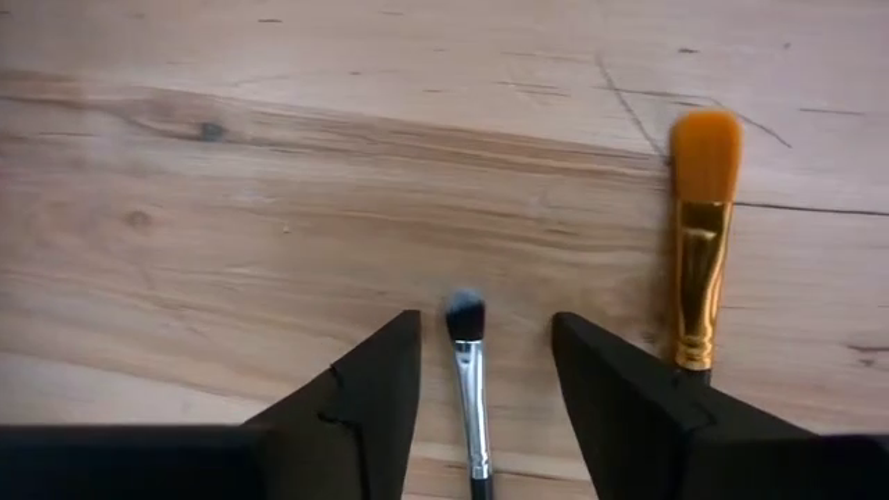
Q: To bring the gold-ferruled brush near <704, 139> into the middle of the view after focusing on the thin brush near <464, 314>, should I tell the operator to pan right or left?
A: Right
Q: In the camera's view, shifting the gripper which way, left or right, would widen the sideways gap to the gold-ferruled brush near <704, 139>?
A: Left
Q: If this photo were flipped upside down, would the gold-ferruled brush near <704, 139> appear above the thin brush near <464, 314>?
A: No
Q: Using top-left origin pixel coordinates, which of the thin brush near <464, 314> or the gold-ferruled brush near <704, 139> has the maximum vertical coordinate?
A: The thin brush
